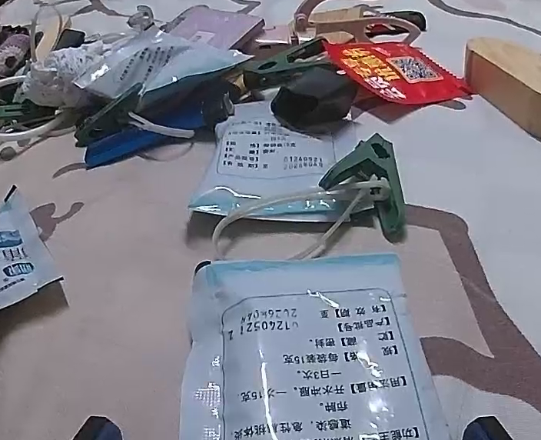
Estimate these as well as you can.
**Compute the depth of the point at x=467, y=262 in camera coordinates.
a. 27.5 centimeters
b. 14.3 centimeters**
b

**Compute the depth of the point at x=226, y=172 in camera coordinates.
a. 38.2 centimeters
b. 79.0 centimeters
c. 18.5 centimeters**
c

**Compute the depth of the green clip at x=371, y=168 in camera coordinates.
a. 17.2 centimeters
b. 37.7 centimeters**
a

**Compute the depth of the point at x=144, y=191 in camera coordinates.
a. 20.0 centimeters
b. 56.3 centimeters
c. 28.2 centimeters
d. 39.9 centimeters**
a

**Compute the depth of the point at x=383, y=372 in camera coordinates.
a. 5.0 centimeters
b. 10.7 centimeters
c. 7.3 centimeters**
b

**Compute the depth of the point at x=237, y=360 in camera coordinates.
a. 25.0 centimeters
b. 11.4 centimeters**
b

